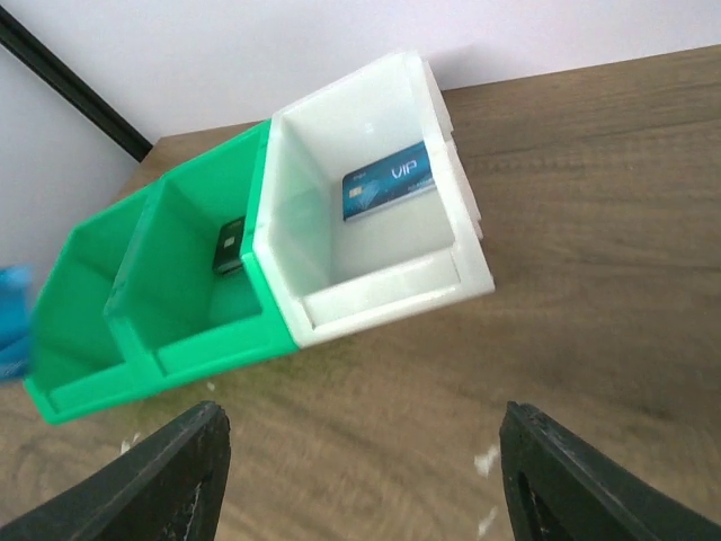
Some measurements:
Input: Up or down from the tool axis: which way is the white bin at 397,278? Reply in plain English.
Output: It's down in the gripper's frame.
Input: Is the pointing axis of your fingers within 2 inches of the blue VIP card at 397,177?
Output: Yes.
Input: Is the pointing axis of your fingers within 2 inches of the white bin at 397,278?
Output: Yes.
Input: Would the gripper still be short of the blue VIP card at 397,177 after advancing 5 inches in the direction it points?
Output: Yes.
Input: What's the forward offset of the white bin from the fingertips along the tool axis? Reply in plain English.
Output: Something like 5.7 inches.
